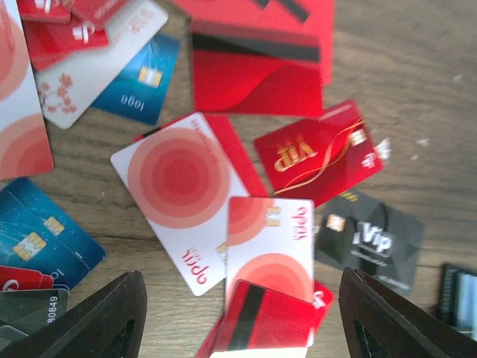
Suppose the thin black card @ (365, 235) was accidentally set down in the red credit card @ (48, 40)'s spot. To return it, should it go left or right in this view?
Right.
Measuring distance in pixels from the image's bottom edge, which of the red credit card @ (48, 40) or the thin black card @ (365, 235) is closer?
The thin black card.
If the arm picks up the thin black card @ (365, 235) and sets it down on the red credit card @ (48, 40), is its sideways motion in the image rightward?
No.
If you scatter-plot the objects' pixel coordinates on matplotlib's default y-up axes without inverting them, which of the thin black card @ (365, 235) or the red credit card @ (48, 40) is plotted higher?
The thin black card.
